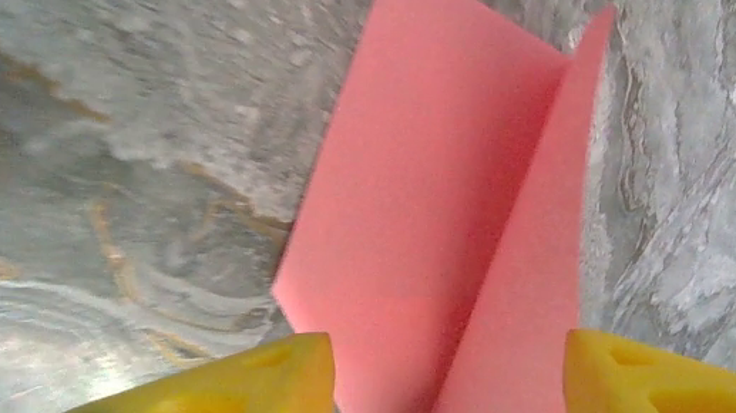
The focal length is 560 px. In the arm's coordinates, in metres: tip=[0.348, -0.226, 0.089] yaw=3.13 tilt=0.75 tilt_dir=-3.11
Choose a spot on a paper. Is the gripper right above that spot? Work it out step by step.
Paper: at (433, 249)
Spot straight below the gripper: (250, 204)
Offset right in the image: about 0.059 m
Offset up in the image: about -0.039 m
Image right, in the arm's axes = (cos(yaw), sin(yaw)) = (cos(3.13), sin(3.13)) = (-1.000, 0.012)
Image up, in the arm's axes = (-sin(yaw), cos(yaw)) = (-0.012, -1.000)
Move = offset right * image right + offset up * image up = 0.059 * (-1.000, 0.012) + (-0.039) * (-0.012, -1.000) = (-0.059, 0.040) m
Goal = tip + move = (0.348, -0.226) + (-0.059, 0.040) = (0.289, -0.186) m
Length of the move = sqrt((-0.059)^2 + 0.040^2) = 0.071 m
Lined up (within 0.02 m)? 0.071 >= 0.02, so no
